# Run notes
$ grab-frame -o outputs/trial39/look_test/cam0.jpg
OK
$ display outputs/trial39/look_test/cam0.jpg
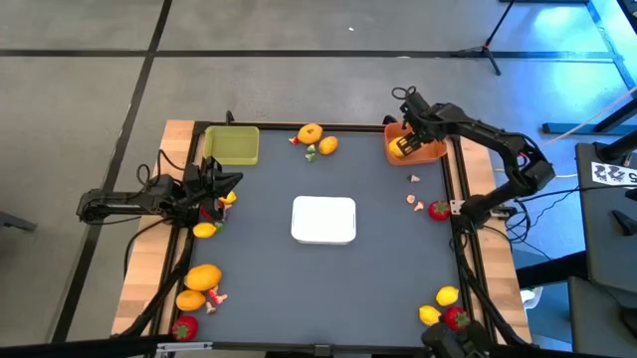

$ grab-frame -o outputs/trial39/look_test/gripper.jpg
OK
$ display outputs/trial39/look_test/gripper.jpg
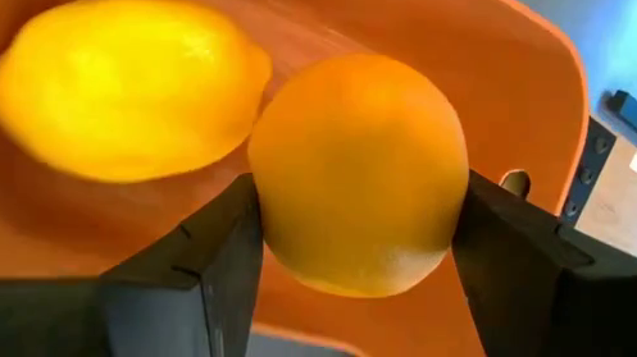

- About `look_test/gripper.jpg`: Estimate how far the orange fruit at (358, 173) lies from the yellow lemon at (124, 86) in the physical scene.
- 8.7 cm
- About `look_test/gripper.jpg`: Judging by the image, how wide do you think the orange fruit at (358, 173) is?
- 4.6 cm
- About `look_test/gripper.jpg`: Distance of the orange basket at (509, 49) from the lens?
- 15.5 cm
